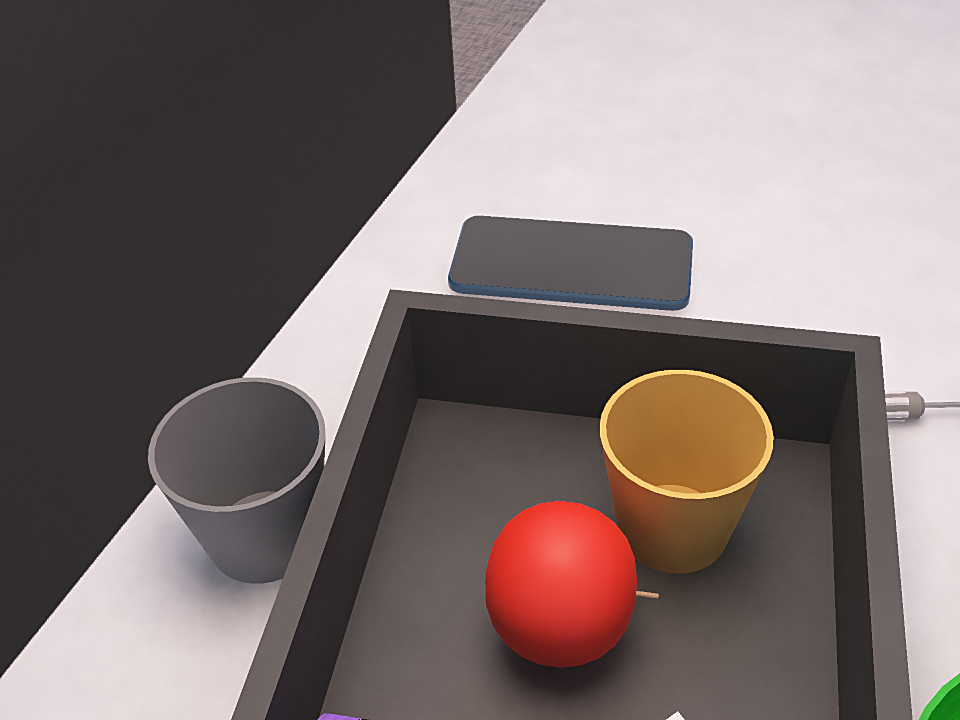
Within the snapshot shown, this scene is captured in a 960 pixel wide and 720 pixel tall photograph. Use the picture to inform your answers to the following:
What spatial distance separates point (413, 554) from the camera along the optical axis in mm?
580

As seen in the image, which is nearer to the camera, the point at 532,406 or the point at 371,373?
the point at 371,373

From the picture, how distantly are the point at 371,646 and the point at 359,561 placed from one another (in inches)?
1.69

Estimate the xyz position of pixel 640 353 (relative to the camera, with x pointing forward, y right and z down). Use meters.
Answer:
(0.598, 0.086, -0.003)

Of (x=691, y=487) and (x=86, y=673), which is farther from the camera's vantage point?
(x=691, y=487)

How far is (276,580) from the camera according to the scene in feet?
1.888

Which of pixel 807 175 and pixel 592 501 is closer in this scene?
pixel 592 501

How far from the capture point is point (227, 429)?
0.583m

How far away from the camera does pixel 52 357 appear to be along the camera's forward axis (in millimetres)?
913

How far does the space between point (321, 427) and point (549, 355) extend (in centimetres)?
13.8

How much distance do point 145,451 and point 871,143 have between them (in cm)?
70.0

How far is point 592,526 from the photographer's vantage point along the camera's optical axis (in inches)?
19.68

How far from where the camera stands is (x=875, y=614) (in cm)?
46.2

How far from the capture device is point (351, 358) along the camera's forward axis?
688 mm

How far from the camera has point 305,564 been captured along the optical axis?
0.491 m

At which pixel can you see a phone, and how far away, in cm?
[573,262], 73.0 cm

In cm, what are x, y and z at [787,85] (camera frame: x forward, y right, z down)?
(88.4, 24.2, -21.6)

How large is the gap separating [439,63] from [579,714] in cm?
109.5
